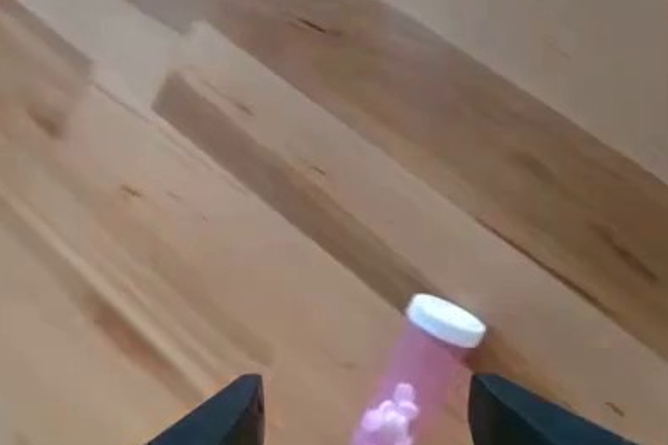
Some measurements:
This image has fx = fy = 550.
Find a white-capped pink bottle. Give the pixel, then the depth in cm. column 411, row 384, 21 cm
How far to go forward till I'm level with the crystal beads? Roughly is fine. not in frame
